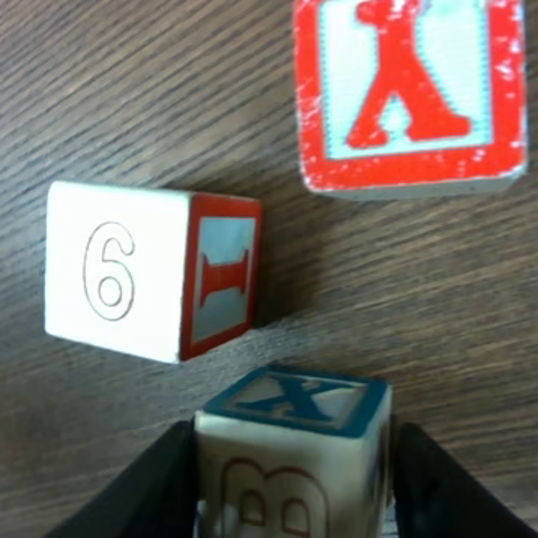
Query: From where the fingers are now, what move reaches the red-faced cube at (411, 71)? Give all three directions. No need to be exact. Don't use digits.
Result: right two centimetres, up seven centimetres, back zero centimetres
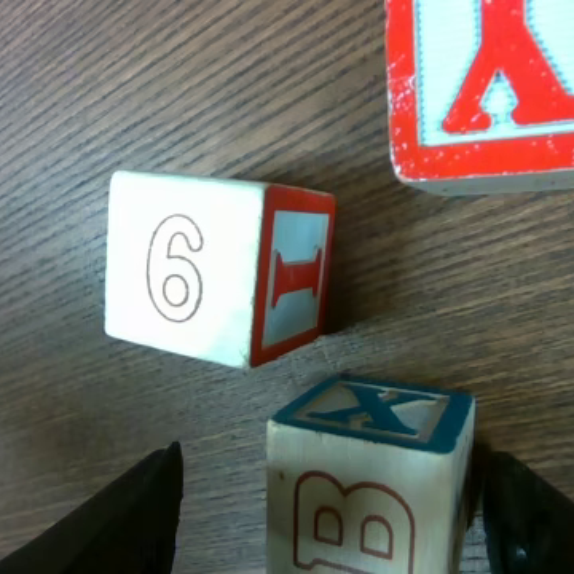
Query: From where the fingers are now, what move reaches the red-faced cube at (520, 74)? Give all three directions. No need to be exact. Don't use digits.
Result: right two centimetres, up seven centimetres, back zero centimetres
